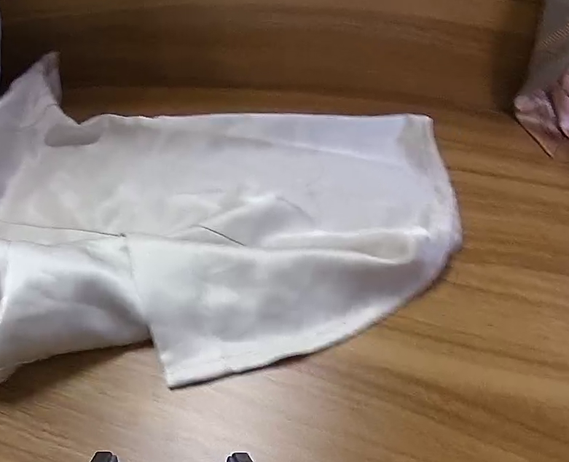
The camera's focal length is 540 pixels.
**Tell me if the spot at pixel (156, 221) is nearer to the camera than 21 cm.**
No.

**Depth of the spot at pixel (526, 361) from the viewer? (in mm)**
270 mm.

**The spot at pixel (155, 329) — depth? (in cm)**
27.7 cm.

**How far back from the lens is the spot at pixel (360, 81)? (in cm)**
47.0 cm.

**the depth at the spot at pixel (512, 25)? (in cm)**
40.5 cm.

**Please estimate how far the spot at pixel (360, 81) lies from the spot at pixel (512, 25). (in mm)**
143 mm.

